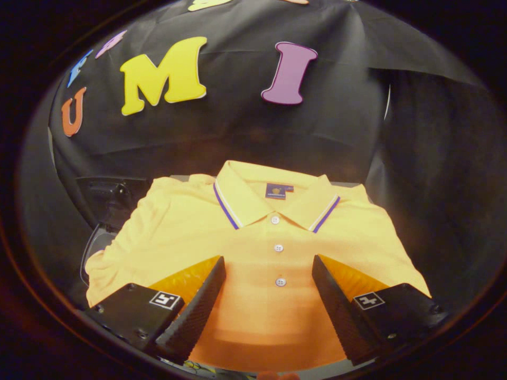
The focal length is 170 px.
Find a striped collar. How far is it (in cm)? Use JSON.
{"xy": [244, 206], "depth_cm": 18.1}
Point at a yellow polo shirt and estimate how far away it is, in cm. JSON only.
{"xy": [207, 217], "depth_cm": 18.4}
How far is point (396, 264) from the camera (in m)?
0.126
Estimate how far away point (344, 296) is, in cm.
7.6
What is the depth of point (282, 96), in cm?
45.3
